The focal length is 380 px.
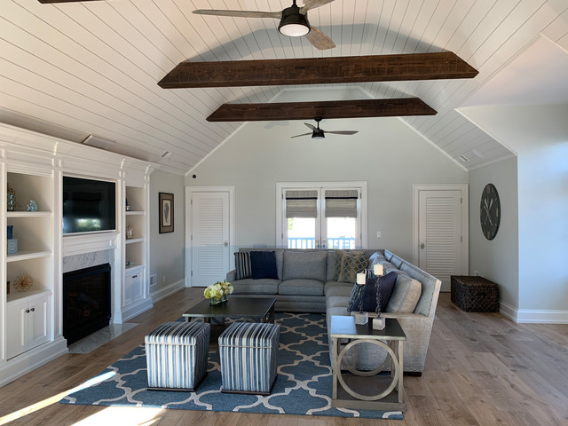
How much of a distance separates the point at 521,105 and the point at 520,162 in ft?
2.45

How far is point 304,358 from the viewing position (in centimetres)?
393

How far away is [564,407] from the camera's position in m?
2.95

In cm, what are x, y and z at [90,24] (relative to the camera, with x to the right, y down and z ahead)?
(-149, -145, 296)

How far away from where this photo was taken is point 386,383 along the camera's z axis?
3.29 metres

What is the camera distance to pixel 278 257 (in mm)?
6336

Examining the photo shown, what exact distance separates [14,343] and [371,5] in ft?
15.5

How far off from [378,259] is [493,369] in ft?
6.36

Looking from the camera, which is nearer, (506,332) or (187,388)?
(187,388)

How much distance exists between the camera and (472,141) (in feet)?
18.7

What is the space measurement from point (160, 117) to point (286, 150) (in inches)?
115

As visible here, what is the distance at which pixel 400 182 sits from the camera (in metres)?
7.20

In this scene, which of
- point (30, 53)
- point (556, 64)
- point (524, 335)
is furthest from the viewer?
point (524, 335)

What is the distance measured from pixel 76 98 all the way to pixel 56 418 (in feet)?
9.04

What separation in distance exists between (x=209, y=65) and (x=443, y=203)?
5.00 metres

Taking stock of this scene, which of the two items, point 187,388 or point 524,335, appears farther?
point 524,335

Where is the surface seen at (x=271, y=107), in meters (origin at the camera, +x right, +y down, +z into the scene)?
(-0.20, -1.64, 5.99)

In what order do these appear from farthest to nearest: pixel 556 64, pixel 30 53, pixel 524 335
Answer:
pixel 524 335, pixel 556 64, pixel 30 53

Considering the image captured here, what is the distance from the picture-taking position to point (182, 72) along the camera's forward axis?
4133 millimetres

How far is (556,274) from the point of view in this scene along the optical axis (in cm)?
511

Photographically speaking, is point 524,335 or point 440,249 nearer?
point 524,335

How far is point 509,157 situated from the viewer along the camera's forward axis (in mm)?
5320

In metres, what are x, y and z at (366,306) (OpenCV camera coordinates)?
(0.78, 0.88, 3.61)
